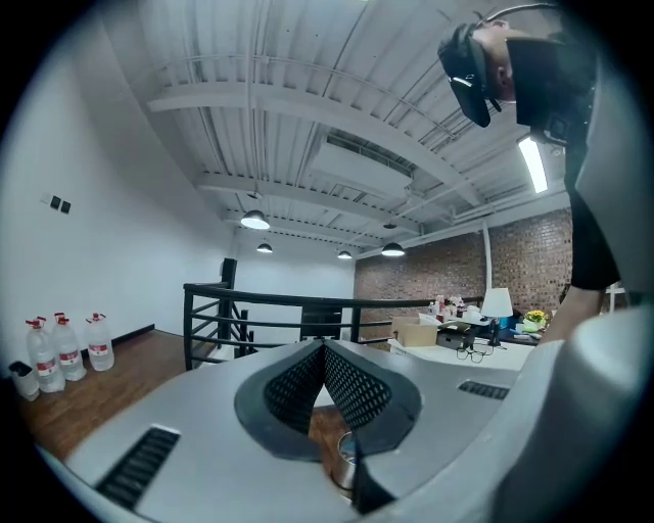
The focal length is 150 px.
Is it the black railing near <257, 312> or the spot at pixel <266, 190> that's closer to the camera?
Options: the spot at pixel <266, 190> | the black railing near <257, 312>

the spot at pixel <266, 190>

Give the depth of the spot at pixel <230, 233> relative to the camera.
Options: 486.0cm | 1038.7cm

486.0cm

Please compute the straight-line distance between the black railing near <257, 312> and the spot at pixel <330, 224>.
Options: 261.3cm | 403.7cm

403.7cm

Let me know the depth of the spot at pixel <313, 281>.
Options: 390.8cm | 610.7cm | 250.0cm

610.7cm

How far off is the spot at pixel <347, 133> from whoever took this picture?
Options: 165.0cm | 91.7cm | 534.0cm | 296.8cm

165.0cm

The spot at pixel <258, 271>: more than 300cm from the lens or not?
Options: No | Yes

Yes

